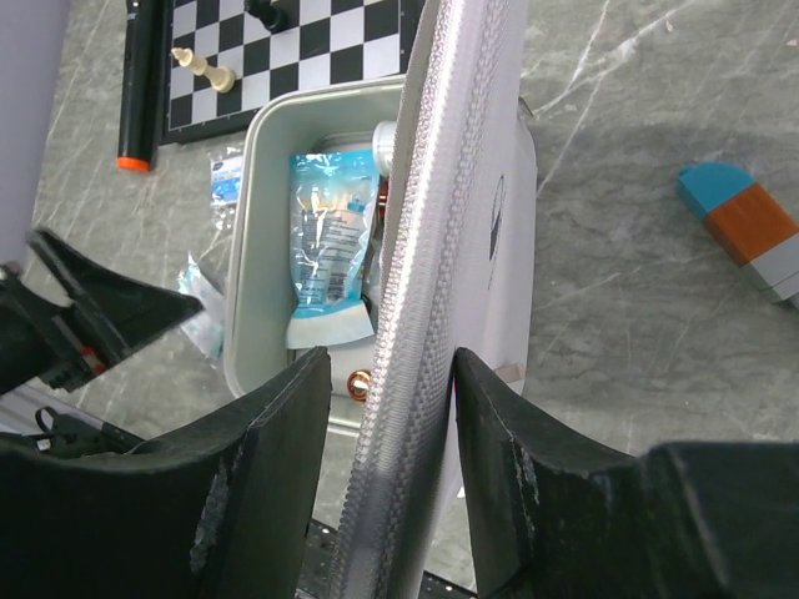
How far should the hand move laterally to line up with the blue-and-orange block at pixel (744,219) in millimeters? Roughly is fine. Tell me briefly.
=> Something like 209 mm right.
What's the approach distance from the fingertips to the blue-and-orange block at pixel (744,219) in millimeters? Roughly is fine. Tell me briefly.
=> About 147 mm, forward only.
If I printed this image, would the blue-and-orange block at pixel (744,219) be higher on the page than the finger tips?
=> Yes.
